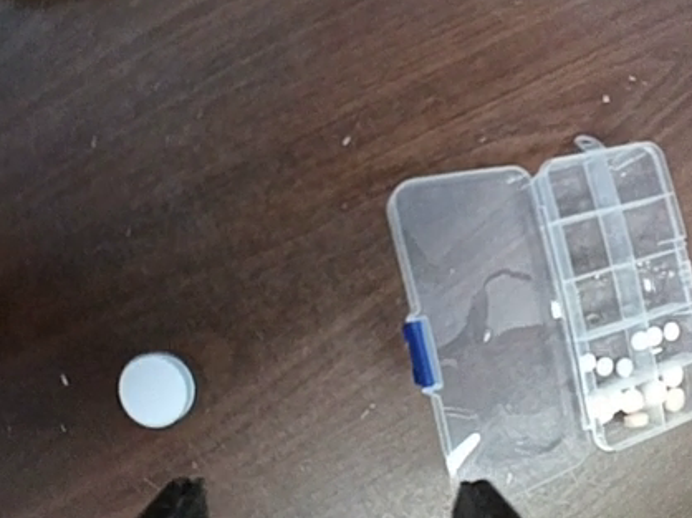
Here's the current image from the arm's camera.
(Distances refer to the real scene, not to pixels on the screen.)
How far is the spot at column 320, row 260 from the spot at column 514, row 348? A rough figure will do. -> About 0.09 meters apart.
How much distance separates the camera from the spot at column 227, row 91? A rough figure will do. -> It's about 0.23 meters away.
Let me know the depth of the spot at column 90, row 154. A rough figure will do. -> Close to 0.23 meters.
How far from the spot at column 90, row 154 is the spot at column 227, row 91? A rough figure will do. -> Around 0.07 meters, point to point.
